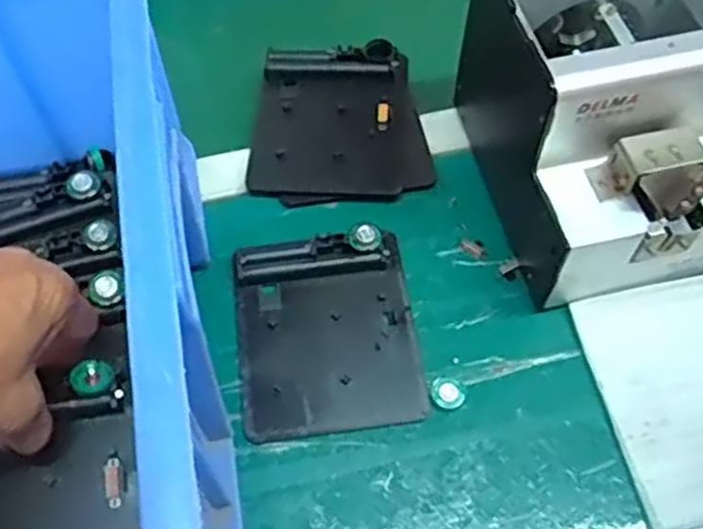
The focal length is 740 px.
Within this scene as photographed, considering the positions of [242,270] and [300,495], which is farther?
[242,270]

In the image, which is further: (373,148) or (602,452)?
(373,148)

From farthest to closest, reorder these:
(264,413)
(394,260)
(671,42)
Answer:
(394,260) → (264,413) → (671,42)

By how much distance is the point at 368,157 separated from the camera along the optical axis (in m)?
0.54

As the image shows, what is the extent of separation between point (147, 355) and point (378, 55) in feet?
1.22

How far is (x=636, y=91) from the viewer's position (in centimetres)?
41.4

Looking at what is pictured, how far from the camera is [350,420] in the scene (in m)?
0.45

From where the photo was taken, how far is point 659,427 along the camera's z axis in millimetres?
446

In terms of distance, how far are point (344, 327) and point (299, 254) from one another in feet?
0.19

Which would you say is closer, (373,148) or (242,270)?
(242,270)

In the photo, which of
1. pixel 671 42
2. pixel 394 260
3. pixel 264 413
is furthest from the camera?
pixel 394 260

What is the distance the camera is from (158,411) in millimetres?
247

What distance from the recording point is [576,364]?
46.8 centimetres

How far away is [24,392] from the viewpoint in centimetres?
33.2

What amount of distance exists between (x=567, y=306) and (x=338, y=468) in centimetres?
17.9

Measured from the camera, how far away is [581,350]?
1.546 ft

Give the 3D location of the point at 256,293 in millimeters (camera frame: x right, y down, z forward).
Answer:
(-63, 19, 488)

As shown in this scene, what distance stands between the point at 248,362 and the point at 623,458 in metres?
0.23

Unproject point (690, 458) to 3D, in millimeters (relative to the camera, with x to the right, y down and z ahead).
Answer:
(196, 112, 438)

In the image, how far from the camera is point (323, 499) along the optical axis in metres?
0.43

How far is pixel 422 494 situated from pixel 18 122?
0.35 meters

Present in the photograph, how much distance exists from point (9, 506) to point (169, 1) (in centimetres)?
48.0

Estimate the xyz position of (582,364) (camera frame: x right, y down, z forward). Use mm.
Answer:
(144, 62, 467)
